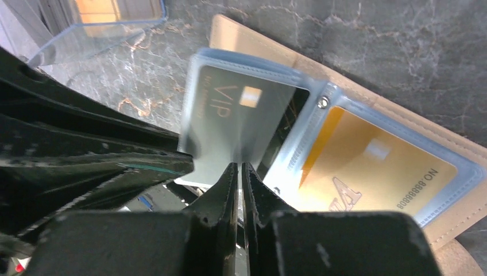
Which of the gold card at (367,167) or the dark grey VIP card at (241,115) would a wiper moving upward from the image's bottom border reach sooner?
the gold card

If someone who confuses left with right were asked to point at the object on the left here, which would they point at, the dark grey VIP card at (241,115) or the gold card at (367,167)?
the gold card

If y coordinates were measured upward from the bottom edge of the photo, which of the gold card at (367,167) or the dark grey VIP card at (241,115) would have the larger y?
the dark grey VIP card

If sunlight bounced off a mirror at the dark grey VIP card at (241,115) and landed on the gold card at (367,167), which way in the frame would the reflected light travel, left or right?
right

